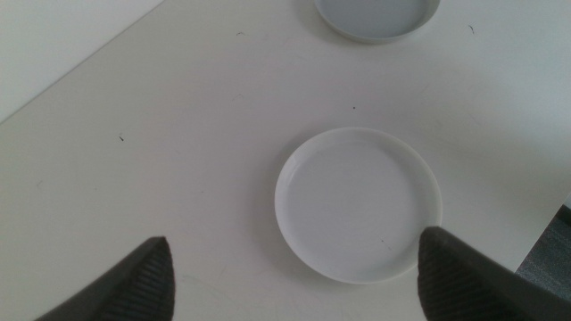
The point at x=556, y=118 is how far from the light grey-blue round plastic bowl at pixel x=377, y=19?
approx 27.5 centimeters

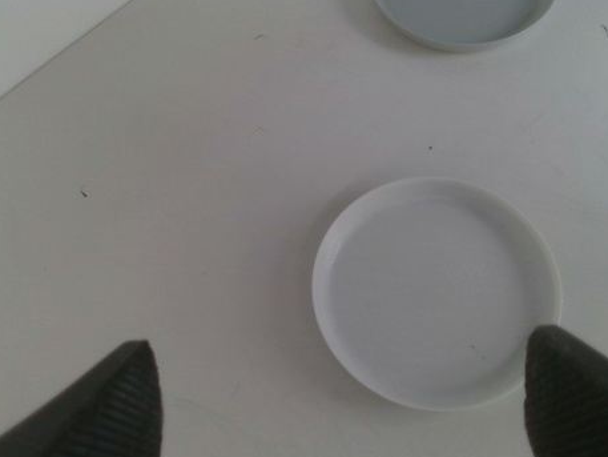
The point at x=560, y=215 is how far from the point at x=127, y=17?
approx 47.4 centimeters

